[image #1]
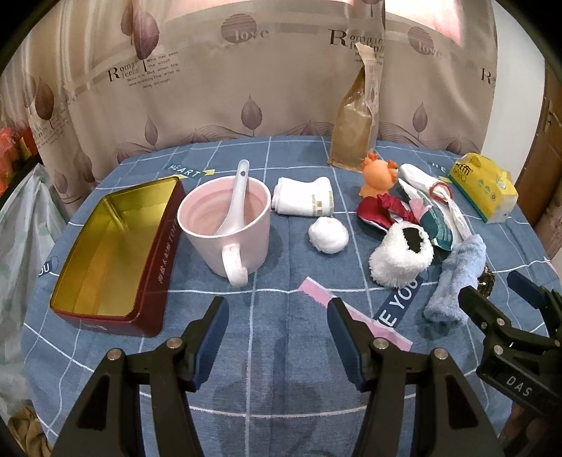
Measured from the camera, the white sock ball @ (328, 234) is 0.234 meters away.
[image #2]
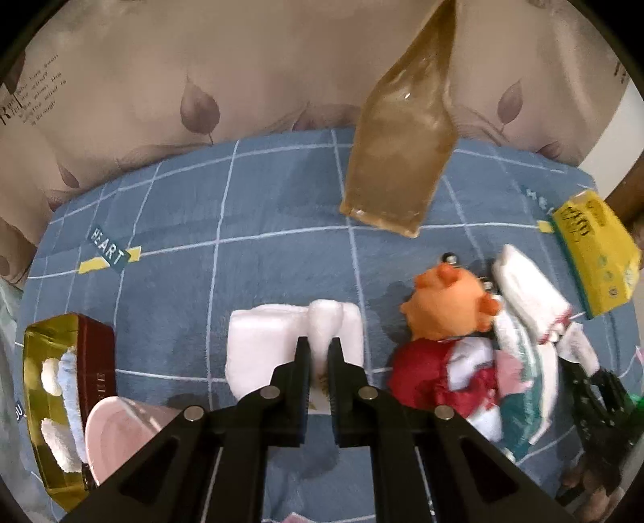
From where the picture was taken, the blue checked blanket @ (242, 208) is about 0.235 meters away.
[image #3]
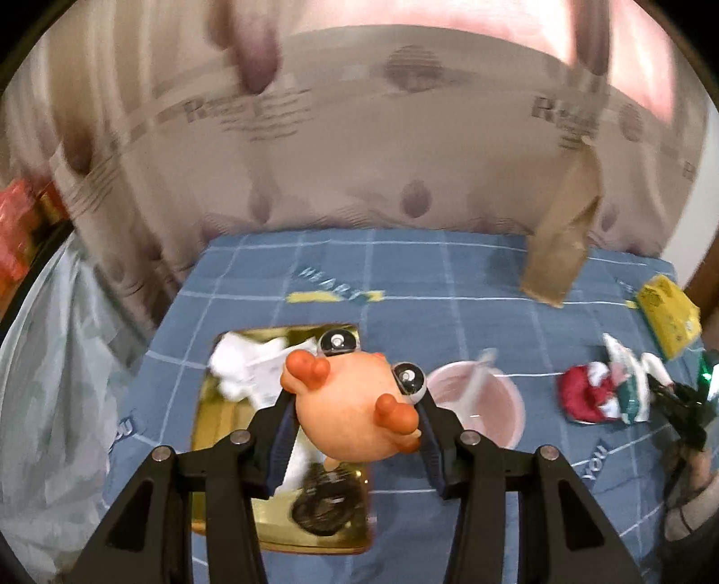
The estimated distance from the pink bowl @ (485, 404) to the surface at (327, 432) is 0.200 meters.
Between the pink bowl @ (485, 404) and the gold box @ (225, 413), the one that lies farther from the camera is the gold box.
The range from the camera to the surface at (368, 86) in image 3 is 0.293 meters.
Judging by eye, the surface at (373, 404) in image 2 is 0.068 meters from the camera.
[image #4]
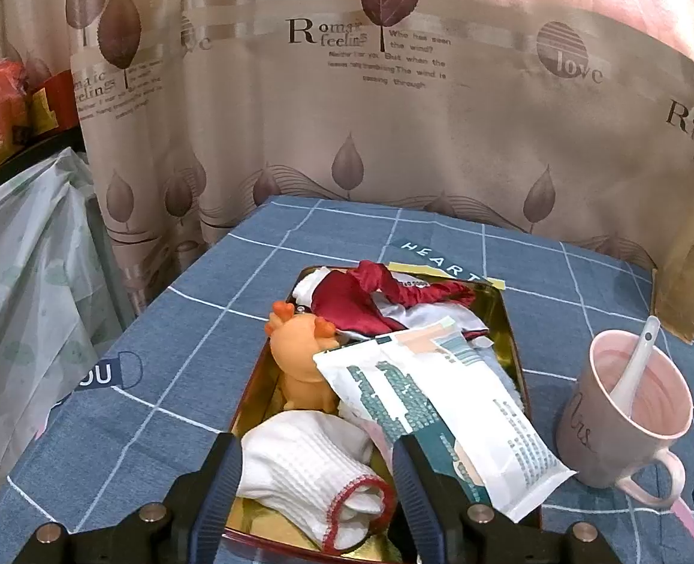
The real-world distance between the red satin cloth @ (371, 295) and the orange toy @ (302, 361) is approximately 0.060 meters.
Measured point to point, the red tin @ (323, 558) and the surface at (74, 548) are 0.117 meters apart.
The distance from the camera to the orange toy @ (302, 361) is 0.222 meters.
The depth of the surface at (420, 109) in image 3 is 0.315 meters.
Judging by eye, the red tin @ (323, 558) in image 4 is 0.130 meters from the camera.
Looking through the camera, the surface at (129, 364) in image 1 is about 0.061 meters away.
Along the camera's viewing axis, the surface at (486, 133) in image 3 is 0.327 meters out.
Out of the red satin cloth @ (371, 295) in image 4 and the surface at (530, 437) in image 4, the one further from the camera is the red satin cloth @ (371, 295) in image 4.
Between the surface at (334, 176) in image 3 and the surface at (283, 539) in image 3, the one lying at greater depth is the surface at (334, 176) in image 3.
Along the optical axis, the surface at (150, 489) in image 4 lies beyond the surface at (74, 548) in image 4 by 0.143 meters.
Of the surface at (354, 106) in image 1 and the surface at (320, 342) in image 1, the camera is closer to the surface at (320, 342) in image 1.
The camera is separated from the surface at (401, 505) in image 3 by 0.215 meters.
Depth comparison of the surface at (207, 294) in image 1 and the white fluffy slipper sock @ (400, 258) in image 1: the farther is the surface at (207, 294) in image 1.
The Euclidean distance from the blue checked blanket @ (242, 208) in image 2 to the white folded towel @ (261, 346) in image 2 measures 0.157 meters.
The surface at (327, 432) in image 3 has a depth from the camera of 0.093 meters.
